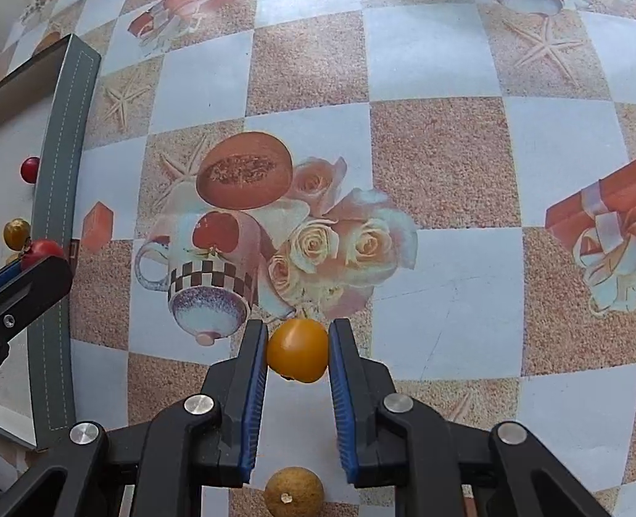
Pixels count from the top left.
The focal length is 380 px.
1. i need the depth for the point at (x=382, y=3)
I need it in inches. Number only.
6.9
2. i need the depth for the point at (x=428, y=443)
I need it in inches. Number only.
2.5
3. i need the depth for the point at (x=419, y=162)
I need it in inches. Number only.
6.4
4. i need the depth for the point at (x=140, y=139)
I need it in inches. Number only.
8.1
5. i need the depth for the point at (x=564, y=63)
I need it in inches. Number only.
5.8
